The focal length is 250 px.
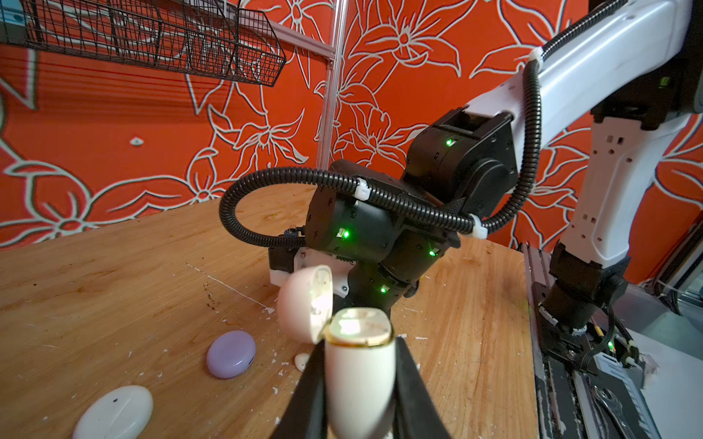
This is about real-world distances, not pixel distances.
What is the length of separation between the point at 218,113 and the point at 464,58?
662mm

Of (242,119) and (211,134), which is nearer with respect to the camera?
(211,134)

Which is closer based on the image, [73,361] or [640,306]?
[73,361]

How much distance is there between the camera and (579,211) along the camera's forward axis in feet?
1.163

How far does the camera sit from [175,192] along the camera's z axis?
573mm

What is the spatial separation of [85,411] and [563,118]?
46.9 cm

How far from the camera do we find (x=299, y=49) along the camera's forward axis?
29.09 inches

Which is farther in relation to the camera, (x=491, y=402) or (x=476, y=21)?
(x=476, y=21)

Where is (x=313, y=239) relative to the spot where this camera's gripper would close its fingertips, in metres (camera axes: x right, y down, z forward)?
(-0.032, -0.031, 0.093)

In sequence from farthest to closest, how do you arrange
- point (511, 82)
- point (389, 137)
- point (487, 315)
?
point (389, 137)
point (487, 315)
point (511, 82)

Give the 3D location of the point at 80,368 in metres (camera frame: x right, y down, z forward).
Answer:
(-0.284, 0.151, 0.252)

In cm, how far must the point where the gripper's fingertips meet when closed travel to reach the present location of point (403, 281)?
14.5

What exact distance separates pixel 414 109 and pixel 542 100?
0.628 meters

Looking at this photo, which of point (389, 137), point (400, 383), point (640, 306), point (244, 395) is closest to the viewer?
point (400, 383)

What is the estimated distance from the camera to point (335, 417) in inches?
2.64

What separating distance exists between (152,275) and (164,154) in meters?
0.279

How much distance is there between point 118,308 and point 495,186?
452 millimetres

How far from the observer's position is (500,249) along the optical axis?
25.61 inches

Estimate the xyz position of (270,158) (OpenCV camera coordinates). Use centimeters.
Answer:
(-27.5, -15.5, 77.7)

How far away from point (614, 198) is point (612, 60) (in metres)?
0.187

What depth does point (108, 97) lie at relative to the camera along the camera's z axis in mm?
431

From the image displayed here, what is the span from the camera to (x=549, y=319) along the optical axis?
0.427 m

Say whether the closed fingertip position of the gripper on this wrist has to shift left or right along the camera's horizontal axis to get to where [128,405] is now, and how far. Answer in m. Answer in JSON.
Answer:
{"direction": "left", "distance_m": 0.201}

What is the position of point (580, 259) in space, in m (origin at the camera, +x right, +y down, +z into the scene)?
(0.338, 0.070, 0.373)

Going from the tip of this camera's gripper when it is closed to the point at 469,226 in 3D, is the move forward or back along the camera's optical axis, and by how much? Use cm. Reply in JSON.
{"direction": "forward", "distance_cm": 8.2}

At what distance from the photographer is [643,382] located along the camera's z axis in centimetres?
35.8

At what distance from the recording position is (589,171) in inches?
12.82
